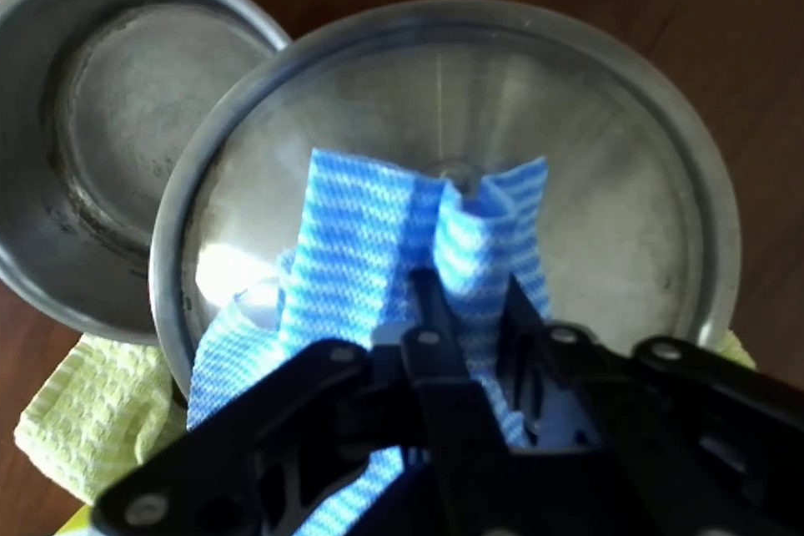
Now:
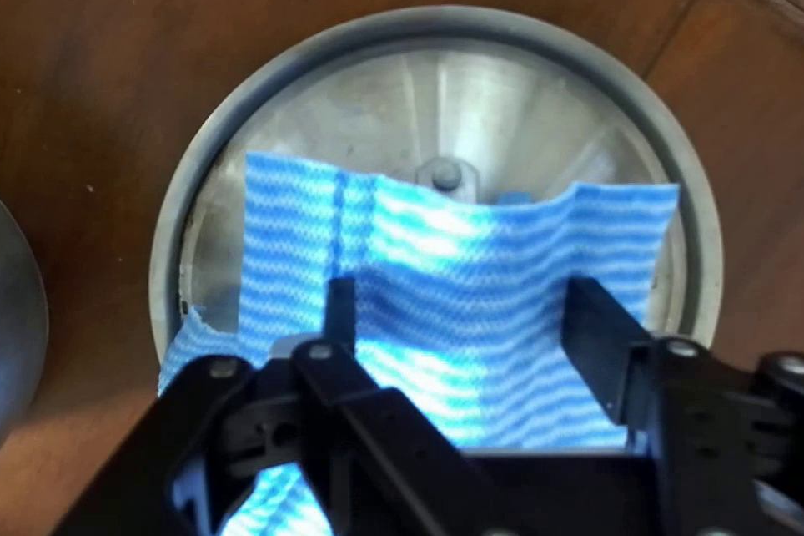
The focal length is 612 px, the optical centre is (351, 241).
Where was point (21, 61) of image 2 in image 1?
out of view
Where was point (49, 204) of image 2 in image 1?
hidden
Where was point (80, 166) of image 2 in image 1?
hidden
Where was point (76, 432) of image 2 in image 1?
hidden
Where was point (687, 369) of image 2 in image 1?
on the gripper
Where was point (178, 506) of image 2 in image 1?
on the gripper
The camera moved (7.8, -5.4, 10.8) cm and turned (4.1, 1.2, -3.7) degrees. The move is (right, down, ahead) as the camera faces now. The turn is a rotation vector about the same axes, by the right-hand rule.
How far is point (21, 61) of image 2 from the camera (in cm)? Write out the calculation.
Same point in image 1: out of view, so can't triangulate
Estimated depth ≈ 19.2 cm
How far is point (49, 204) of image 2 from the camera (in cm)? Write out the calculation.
Same point in image 1: hidden, so can't triangulate
Estimated depth ≈ 20.5 cm
